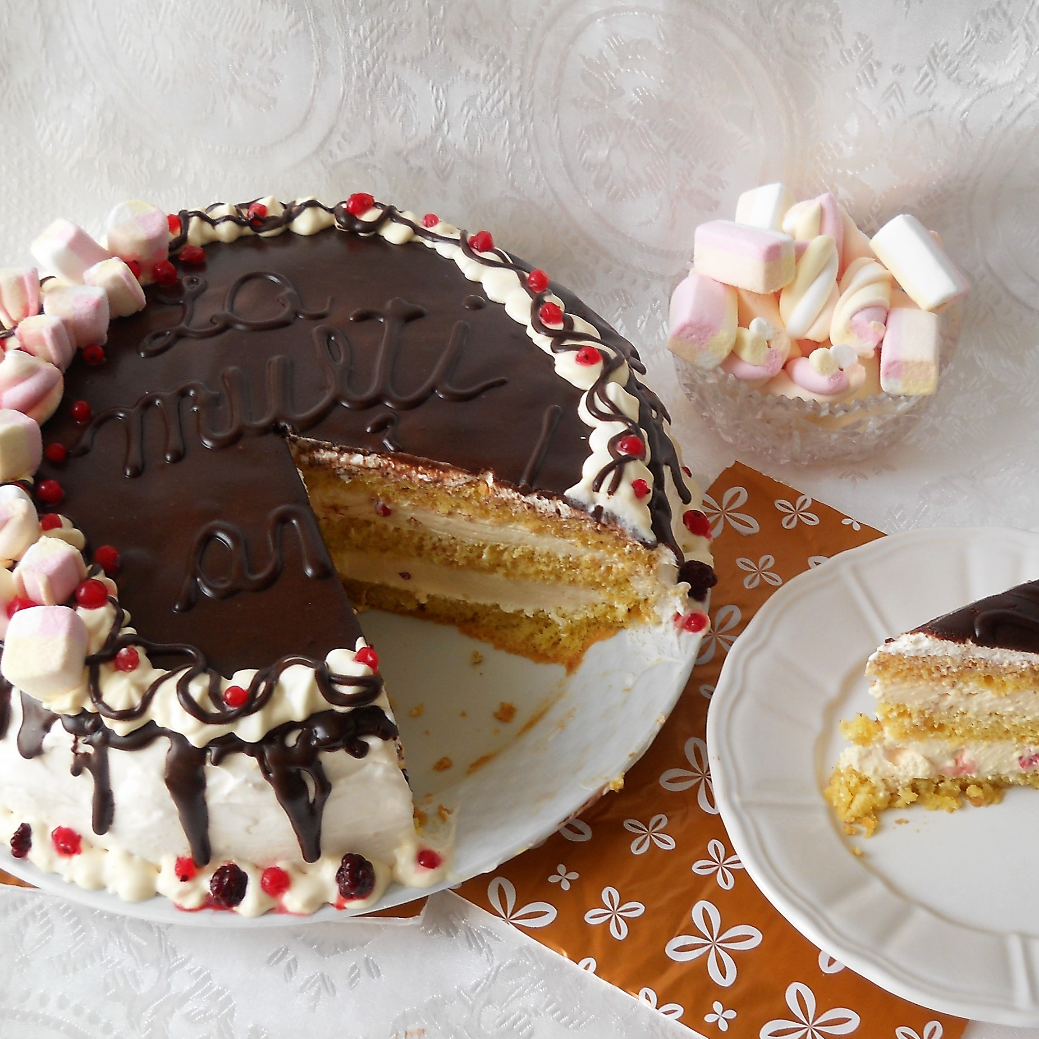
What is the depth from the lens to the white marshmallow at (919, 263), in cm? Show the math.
Opposite edges: (886, 223), (950, 302)
Physical size across the view ≈ 4.2 cm
Size in pixels = √((950 - 886)² + (302 - 223)²) = 102 px
Focal length ≈ 1700 px
Distance from the camera = focal length · physical size / size in pixels = 1700 · 4.2 / 102 = 70.0 cm
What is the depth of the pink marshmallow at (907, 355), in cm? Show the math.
Opposite edges: (914, 305), (907, 395)
Physical size across the view ≈ 3.6 cm
Size in pixels = √((914 - 907)² + (395 - 305)²) = 90 px
Distance from the camera = focal length · physical size / size in pixels = 1700 · 3.6 / 90 = 68.0 cm
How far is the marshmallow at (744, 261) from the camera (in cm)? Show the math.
Opposite edges: (693, 246), (795, 268)
Physical size across the view ≈ 3.9 cm
Size in pixels = √((795 - 693)² + (268 - 246)²) = 104 px
Distance from the camera = focal length · physical size / size in pixels = 1700 · 3.9 / 104 = 63.8 cm
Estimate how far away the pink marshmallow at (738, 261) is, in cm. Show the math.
Opposite edges: (694, 246), (795, 268)
Physical size across the view ≈ 3.9 cm
Size in pixels = √((795 - 694)² + (268 - 246)²) = 103 px
Distance from the camera = focal length · physical size / size in pixels = 1700 · 3.9 / 103 = 64.4 cm
